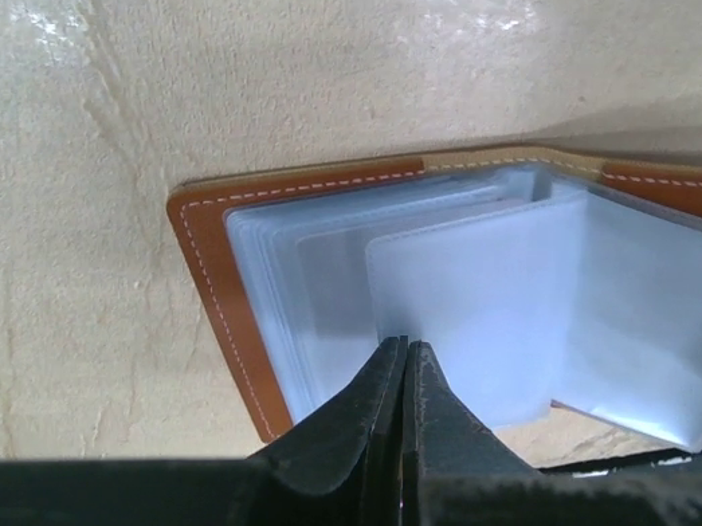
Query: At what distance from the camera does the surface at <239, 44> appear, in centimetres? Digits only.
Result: 11.3
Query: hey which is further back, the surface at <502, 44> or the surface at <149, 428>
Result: surface at <149, 428>
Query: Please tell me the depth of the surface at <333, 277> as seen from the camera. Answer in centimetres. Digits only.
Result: 14.4
